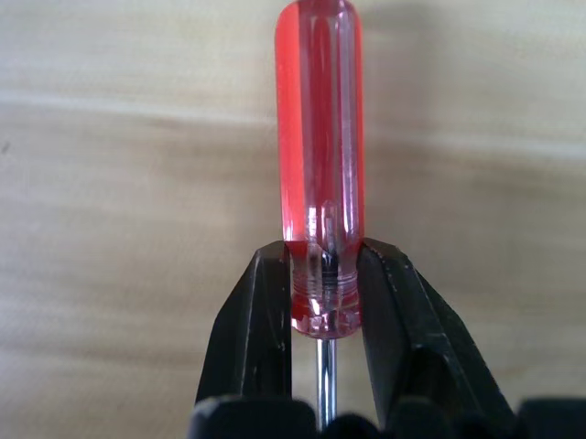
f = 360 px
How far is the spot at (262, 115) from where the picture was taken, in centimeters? 11.4 cm.
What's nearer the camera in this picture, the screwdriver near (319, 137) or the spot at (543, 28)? The screwdriver near (319, 137).
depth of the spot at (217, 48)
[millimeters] 114 mm.
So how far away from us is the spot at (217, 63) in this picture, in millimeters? 114 mm.
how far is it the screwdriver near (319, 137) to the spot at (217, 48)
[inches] 2.0 in.
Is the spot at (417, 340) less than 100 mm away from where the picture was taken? Yep.
